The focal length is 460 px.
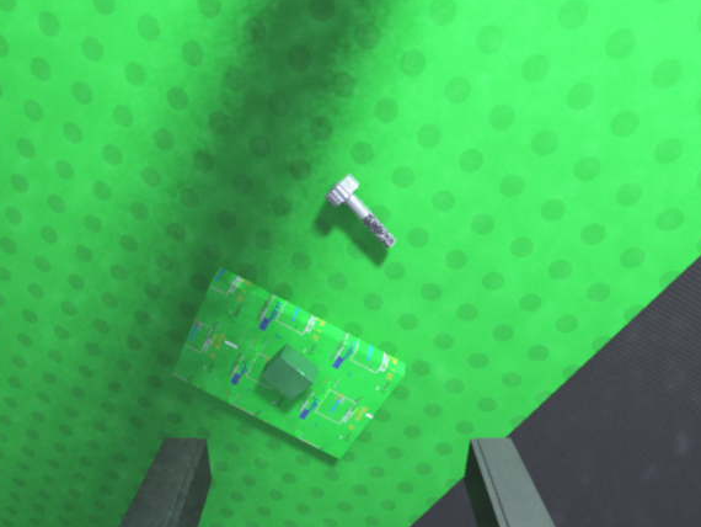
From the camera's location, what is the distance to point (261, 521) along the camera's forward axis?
61.1 centimetres

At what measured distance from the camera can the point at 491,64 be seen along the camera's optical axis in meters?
0.33

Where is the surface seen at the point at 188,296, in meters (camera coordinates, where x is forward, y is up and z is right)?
(0.466, -0.033, -0.166)

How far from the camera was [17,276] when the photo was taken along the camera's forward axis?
490 millimetres

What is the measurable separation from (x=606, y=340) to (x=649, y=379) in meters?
0.94

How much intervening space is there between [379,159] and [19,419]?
0.59 metres

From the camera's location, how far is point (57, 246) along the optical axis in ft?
1.52

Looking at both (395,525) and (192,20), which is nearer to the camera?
(192,20)

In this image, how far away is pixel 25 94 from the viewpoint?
1.299 feet

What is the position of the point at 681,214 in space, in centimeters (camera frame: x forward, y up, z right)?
(35.8, 3.8, 25.9)

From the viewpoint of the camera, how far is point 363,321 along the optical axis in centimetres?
44.7

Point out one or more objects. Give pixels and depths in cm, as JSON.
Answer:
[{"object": "book", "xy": [256, 335], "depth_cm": 45.2}, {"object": "bolt", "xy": [358, 208], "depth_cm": 37.5}, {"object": "block", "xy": [289, 372], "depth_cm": 43.7}]

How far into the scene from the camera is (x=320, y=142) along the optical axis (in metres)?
0.38

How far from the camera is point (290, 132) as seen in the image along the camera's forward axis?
1.232ft

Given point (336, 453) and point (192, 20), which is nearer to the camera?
point (192, 20)

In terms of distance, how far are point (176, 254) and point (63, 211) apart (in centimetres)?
12.0

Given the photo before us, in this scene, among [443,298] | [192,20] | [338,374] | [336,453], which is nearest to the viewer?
[192,20]

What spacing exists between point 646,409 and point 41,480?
133.4 cm
